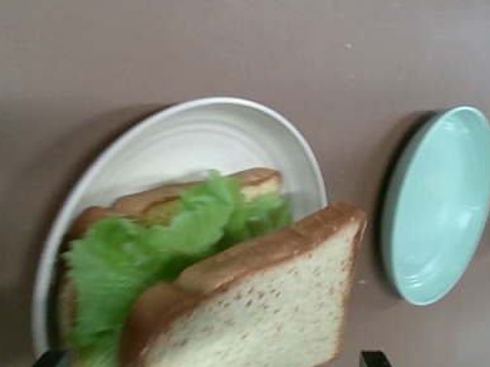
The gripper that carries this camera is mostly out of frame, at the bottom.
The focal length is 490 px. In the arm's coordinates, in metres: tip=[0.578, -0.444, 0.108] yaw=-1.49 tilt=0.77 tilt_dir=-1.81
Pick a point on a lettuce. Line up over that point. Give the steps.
Lettuce: pixel (122, 258)
Spot straight below the gripper: (100, 272)
Offset right in the image ≈ 0.011 m
Offset up in the image ≈ 0.004 m
Image right, in the arm's axes = (cos(yaw), sin(yaw)) = (cos(-1.49), sin(-1.49)) = (0.081, -0.997)
Image up, in the arm's axes = (-sin(yaw), cos(yaw)) = (0.997, 0.081)
Move = offset right × image right + offset up × image up = 0.011 × (0.081, -0.997) + 0.004 × (0.997, 0.081) = (0.005, -0.011) m
Target = tip + move = (0.578, -0.444) + (0.005, -0.011) = (0.583, -0.455) m
Distance to move = √(0.005² + (-0.011)²) = 0.012 m
Lined up before the move (within 0.02 m)? 0.012 < 0.02, so yes
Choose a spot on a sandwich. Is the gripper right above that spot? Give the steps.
Sandwich: pixel (200, 299)
Spot straight below the gripper: (100, 272)
Offset right in the image ≈ 0.029 m
Offset up in the image ≈ -0.010 m
Image right, in the arm's axes = (cos(yaw), sin(yaw)) = (cos(-1.49), sin(-1.49)) = (0.081, -0.997)
Image up, in the arm's axes = (-sin(yaw), cos(yaw)) = (0.997, 0.081)
Move = offset right × image right + offset up × image up = 0.029 × (0.081, -0.997) + (-0.010) × (0.997, 0.081) = (-0.008, -0.030) m
Target = tip + move = (0.578, -0.444) + (-0.008, -0.030) = (0.570, -0.474) m
Distance to move = √((-0.008)² + (-0.030)²) = 0.031 m
Lined up (within 0.02 m)? 0.031 ≥ 0.02, so no
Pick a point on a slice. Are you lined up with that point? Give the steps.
Slice: pixel (250, 318)
Spot straight below the gripper: (100, 272)
Offset right in the image ≈ 0.059 m
Offset up in the image ≈ -0.035 m
Image right, in the arm's axes = (cos(yaw), sin(yaw)) = (cos(-1.49), sin(-1.49)) = (0.081, -0.997)
Image up, in the arm's axes = (-sin(yaw), cos(yaw)) = (0.997, 0.081)
Move = offset right × image right + offset up × image up = 0.059 × (0.081, -0.997) + (-0.035) × (0.997, 0.081) = (-0.030, -0.062) m
Target = tip + move = (0.578, -0.444) + (-0.030, -0.062) = (0.548, -0.506) m
Distance to move = √((-0.030)² + (-0.062)²) = 0.069 m
Lined up (within 0.02 m)? 0.069 ≥ 0.02, so no
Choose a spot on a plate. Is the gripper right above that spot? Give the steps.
Plate: pixel (442, 176)
Spot straight below the gripper: (100, 272)
Offset right in the image ≈ 0.383 m
Offset up in the image ≈ -0.046 m, after correcting for the viewing angle (in raw pixels, the point is above the landing spot)
Image right, in the arm's axes = (cos(yaw), sin(yaw)) = (cos(-1.49), sin(-1.49)) = (0.081, -0.997)
Image up, in the arm's axes = (-sin(yaw), cos(yaw)) = (0.997, 0.081)
Move = offset right × image right + offset up × image up = 0.383 × (0.081, -0.997) + (-0.046) × (0.997, 0.081) = (-0.015, -0.386) m
Target = tip + move = (0.578, -0.444) + (-0.015, -0.386) = (0.563, -0.830) m
Distance to move = √((-0.015)² + (-0.386)²) = 0.386 m
Lined up (within 0.02 m)? 0.386 ≥ 0.02, so no
